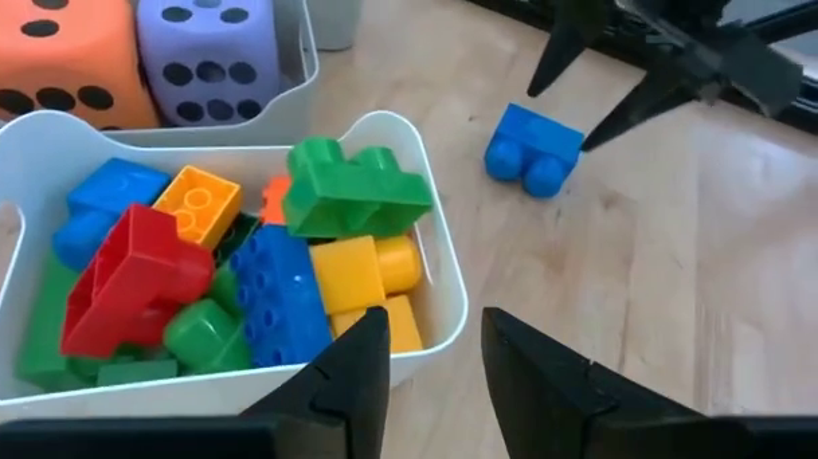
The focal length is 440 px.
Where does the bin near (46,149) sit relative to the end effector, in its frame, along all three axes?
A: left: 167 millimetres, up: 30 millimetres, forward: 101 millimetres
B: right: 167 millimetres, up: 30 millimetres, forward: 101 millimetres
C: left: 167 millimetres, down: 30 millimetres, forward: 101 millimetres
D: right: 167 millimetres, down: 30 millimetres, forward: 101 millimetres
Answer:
A
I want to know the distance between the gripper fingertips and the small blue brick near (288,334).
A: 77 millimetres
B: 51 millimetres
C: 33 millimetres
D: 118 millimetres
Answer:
A
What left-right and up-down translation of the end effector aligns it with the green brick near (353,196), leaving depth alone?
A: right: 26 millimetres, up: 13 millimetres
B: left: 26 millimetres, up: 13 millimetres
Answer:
B
